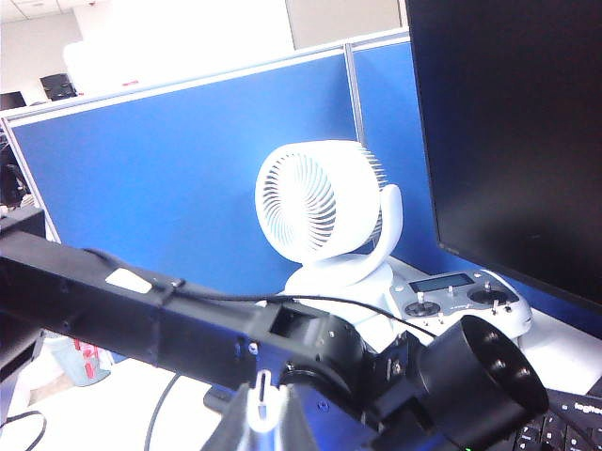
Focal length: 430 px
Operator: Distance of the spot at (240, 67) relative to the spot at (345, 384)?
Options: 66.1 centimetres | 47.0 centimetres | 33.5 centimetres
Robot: 66.1 centimetres
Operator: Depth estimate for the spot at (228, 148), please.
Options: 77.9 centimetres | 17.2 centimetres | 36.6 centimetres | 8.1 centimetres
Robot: 77.9 centimetres
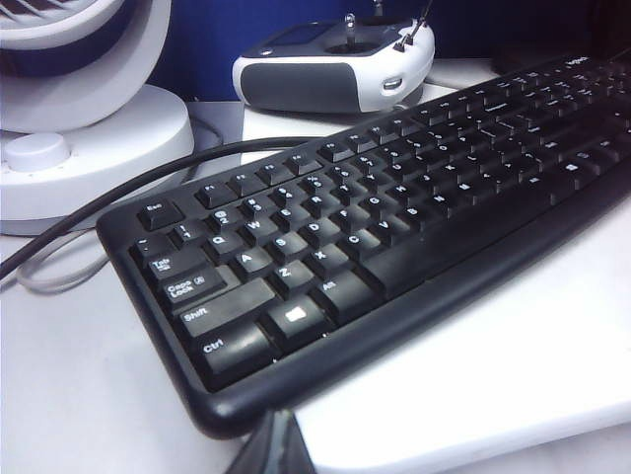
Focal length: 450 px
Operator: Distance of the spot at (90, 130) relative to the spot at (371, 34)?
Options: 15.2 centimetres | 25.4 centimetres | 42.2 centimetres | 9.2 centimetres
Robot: 25.4 centimetres
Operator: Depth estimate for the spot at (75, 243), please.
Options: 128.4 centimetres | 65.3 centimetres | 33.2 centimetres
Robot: 33.2 centimetres
